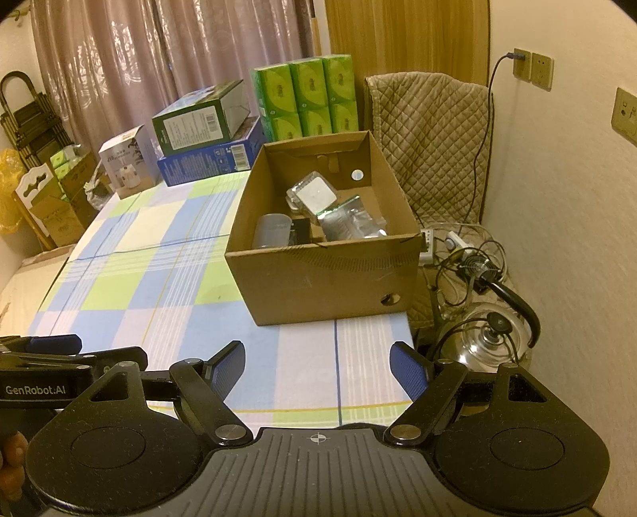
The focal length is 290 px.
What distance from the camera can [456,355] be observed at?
52.7cm

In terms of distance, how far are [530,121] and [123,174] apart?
117.6cm

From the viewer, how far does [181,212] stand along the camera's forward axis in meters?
0.66

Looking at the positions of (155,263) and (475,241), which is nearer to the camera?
(155,263)

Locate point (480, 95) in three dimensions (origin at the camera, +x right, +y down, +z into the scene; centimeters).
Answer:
(50.6, -55.7, 69.6)

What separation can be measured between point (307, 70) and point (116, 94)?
156.2 cm

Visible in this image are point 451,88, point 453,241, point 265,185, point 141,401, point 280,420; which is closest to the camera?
point 141,401

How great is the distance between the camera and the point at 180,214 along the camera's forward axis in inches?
25.79

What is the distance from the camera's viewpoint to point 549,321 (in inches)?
24.56

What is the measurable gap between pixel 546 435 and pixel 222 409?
7.8cm

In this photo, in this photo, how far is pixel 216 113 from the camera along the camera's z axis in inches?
24.93

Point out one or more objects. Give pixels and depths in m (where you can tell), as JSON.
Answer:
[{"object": "white label", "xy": [315, 195], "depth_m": 0.533}, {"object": "quilted chair", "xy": [430, 135], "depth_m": 0.797}, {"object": "glass kettle", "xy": [494, 338]}, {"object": "silver foil pouch", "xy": [350, 221], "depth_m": 0.433}, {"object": "open cardboard box", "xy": [319, 278], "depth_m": 0.339}, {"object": "translucent cup", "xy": [273, 231], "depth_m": 0.425}]

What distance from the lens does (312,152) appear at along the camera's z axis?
557 millimetres

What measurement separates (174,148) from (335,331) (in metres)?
0.66

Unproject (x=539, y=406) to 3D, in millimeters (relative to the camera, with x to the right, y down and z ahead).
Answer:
(58, 34, 56)

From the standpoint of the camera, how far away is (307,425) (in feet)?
0.99

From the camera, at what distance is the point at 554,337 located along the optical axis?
0.60 metres

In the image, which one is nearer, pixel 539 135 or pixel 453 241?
pixel 539 135
